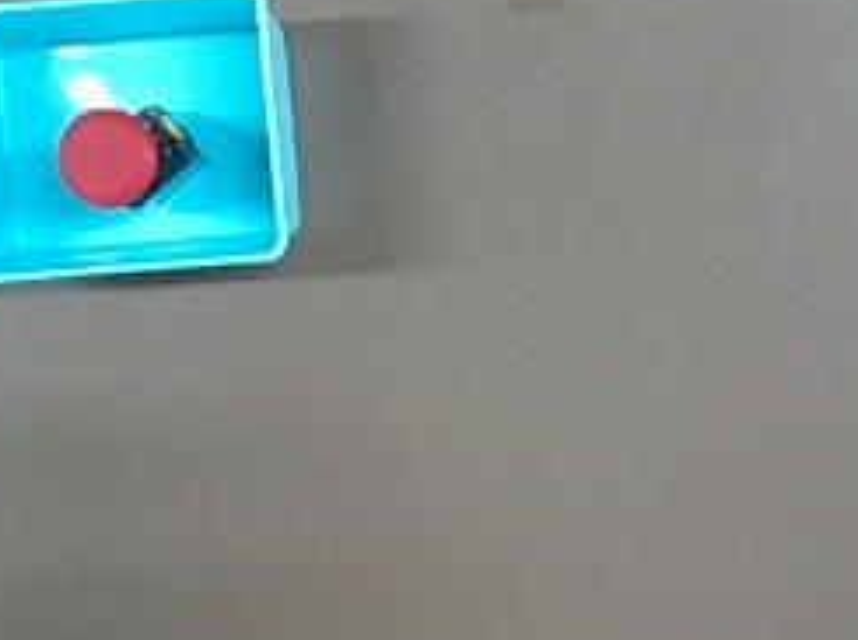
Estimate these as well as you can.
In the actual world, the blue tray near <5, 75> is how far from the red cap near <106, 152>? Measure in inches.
The distance is about 4.3 in.

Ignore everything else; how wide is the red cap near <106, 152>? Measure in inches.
I'd say 1.5 in.

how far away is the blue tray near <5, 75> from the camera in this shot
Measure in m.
0.592 m from the camera.

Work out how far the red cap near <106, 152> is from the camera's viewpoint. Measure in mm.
518 mm from the camera.

